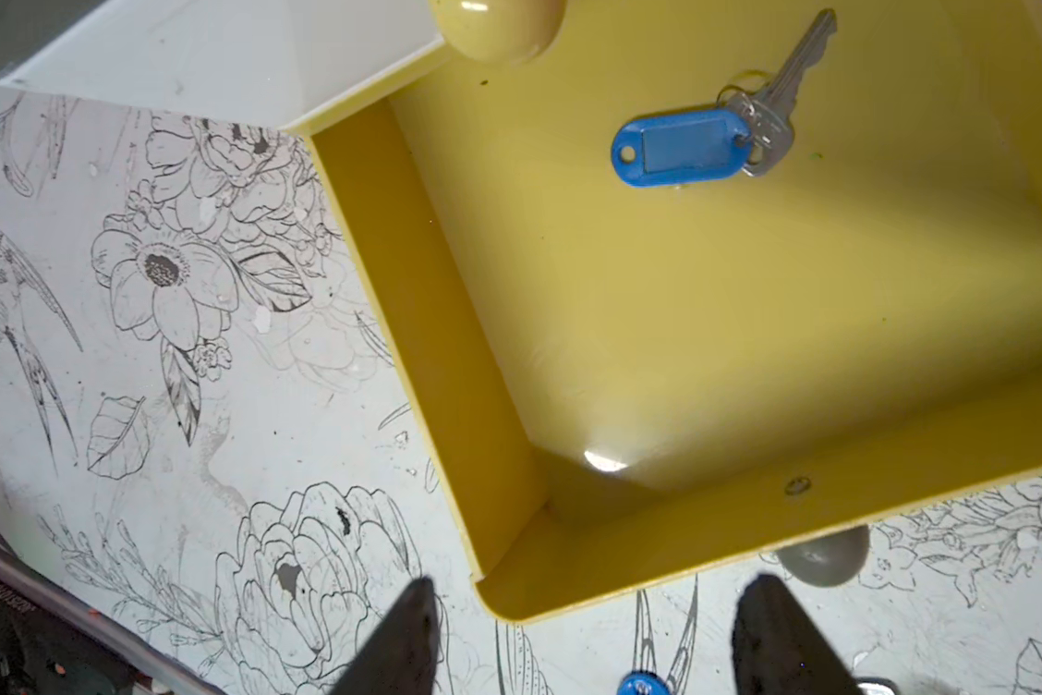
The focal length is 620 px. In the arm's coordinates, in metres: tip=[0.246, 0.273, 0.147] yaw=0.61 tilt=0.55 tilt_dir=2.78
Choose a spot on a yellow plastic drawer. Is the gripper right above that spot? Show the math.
Yellow plastic drawer: pixel (702, 372)
Where the gripper would land: (720, 405)
Offset right in the image ~ -0.006 m
Offset up in the image ~ 0.012 m
Image right, in the arm's axes = (cos(yaw), sin(yaw)) = (cos(0.61), sin(0.61)) = (0.820, 0.573)
Image up, in the arm's axes = (-sin(yaw), cos(yaw)) = (-0.573, 0.820)
Move = offset right * image right + offset up * image up = -0.006 * (0.820, 0.573) + 0.012 * (-0.573, 0.820) = (-0.012, 0.006) m
Goal = tip + move = (0.246, 0.273) + (-0.012, 0.006) = (0.234, 0.279) m
Length of the move = sqrt((-0.012)**2 + 0.006**2) = 0.013 m
Lined up (within 0.02 m)? 0.013 < 0.02, so yes
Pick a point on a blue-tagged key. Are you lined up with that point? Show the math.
Blue-tagged key: pixel (696, 145)
Where the gripper would land: (720, 405)
Offset right in the image ~ -0.008 m
Offset up in the image ~ 0.086 m
Image right, in the arm's axes = (cos(yaw), sin(yaw)) = (cos(0.61), sin(0.61)) = (0.820, 0.573)
Image up, in the arm's axes = (-sin(yaw), cos(yaw)) = (-0.573, 0.820)
Move = offset right * image right + offset up * image up = -0.008 * (0.820, 0.573) + 0.086 * (-0.573, 0.820) = (-0.056, 0.066) m
Goal = tip + move = (0.246, 0.273) + (-0.056, 0.066) = (0.190, 0.339) m
Length of the move = sqrt((-0.056)**2 + 0.066**2) = 0.087 m
Lined up (within 0.02 m)? 0.087 >= 0.02, so no
